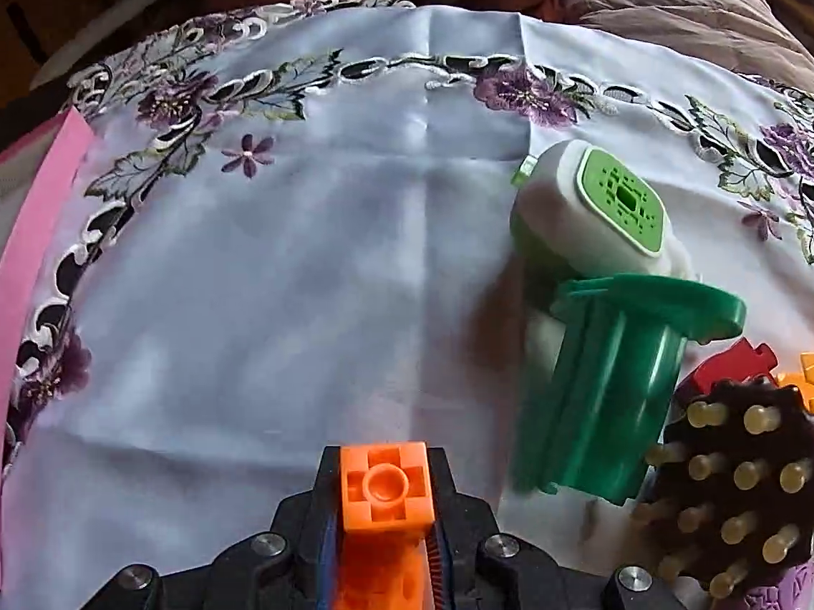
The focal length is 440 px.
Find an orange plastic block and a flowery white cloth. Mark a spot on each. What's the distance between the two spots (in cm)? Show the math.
Orange plastic block: at (386, 489), depth ≈ 9.3 cm
Flowery white cloth: at (311, 279), depth ≈ 16.4 cm
Offset in the image plane ≈ 6.3 cm
Depth offset = 16.4 − 9.3 = 7.1 cm
Straight-line distance = √(offset in the image plane² + depth offset²) = √(6.3² + 7.1²) = 9.5 cm
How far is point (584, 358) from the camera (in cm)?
10.7
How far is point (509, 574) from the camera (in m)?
0.071
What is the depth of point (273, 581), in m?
0.072
